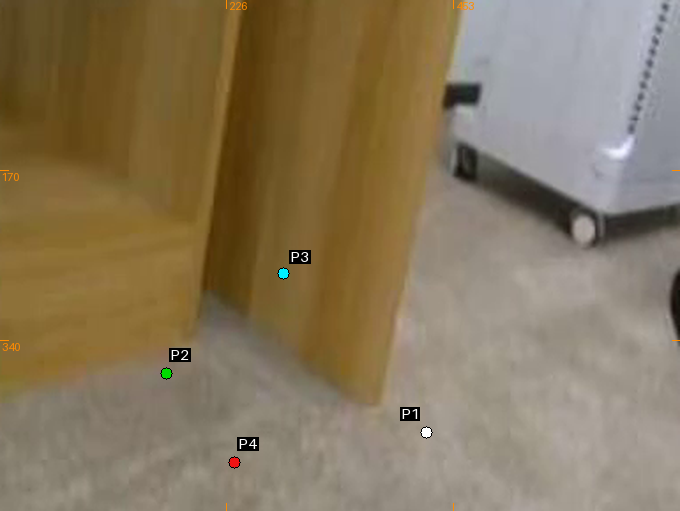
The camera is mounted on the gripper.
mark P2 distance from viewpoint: 0.747 m.
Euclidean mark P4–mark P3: 0.200 m.
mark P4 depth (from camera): 0.668 m.
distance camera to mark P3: 0.832 m.
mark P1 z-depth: 0.793 m.
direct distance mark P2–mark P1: 0.241 m.
